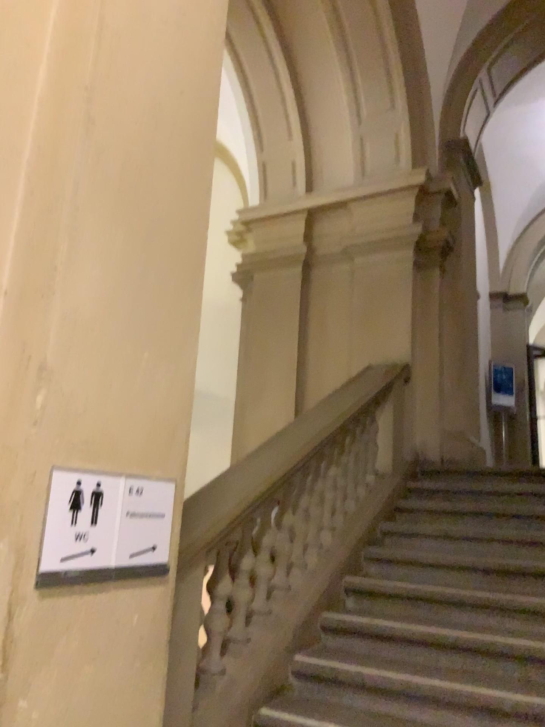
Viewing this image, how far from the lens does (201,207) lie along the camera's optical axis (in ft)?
6.09

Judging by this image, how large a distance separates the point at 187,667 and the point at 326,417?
1.98 m

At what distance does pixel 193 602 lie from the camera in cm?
231

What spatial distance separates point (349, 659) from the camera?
113 inches

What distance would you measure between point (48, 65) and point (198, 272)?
65 centimetres

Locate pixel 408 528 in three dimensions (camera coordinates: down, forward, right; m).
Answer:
(1.08, 3.95, 0.88)

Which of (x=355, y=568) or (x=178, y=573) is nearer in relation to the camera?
(x=178, y=573)

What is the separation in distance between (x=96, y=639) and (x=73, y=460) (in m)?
0.41

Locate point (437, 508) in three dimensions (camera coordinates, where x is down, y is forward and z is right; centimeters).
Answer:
(100, 417, 112)

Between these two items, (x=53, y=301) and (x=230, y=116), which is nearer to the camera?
(x=53, y=301)

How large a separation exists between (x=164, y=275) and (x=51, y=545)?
0.75 m

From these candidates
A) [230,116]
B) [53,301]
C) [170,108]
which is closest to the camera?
[53,301]

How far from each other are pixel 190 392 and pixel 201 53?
107 cm

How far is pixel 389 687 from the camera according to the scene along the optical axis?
8.73 ft

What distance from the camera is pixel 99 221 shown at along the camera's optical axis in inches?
57.0

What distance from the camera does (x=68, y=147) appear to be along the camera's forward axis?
4.66 feet

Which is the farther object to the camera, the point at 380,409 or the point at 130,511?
the point at 380,409

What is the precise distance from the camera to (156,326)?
1620 millimetres

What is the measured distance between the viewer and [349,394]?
419 centimetres

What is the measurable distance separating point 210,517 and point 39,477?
1373 millimetres

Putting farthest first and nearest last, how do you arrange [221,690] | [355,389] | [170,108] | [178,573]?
1. [355,389]
2. [221,690]
3. [178,573]
4. [170,108]

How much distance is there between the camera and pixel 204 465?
2953 millimetres

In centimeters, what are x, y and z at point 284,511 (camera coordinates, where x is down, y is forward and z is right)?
(80, 326, 5)
